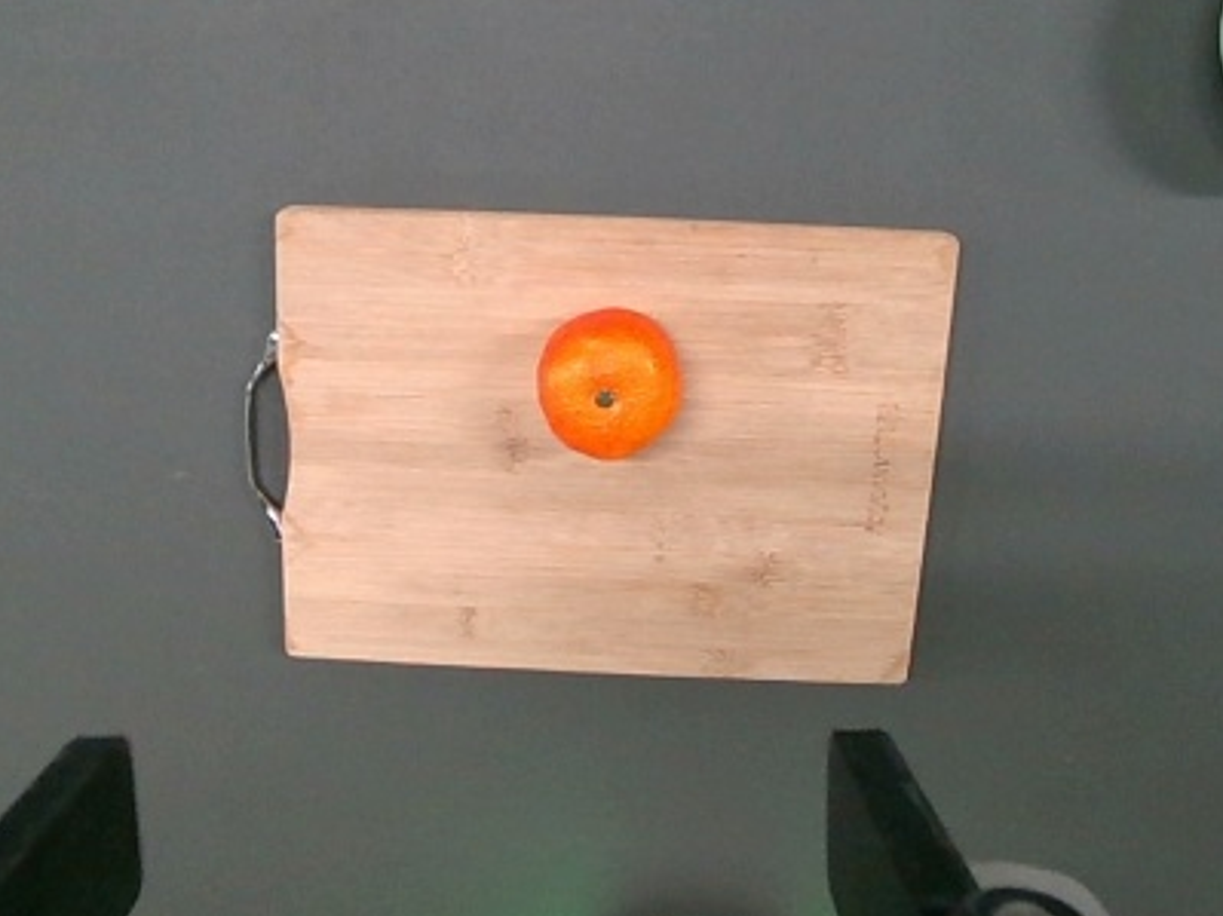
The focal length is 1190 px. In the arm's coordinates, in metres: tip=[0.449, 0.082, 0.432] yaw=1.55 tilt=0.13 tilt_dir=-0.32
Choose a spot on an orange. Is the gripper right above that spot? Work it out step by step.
Orange: at (608, 366)
Where the gripper would land: (573, 302)
Gap right in the image ≈ 0.016 m
Gap up in the image ≈ -0.020 m
Image right, in the arm's axes = (cos(yaw), sin(yaw)) = (cos(1.55), sin(1.55)) = (0.021, 1.000)
Image up, in the arm's axes = (-sin(yaw), cos(yaw)) = (-1.000, 0.021)
Move = gap right × image right + gap up × image up = 0.016 × (0.021, 1.000) + (-0.020) × (-1.000, 0.021) = (0.020, 0.016) m
New position = tip + move = (0.449, 0.082) + (0.020, 0.016) = (0.469, 0.098) m
Distance to move = √(0.020² + 0.016²) = 0.026 m
Lined up (within 0.02 m)? 0.026 ≥ 0.02, so no
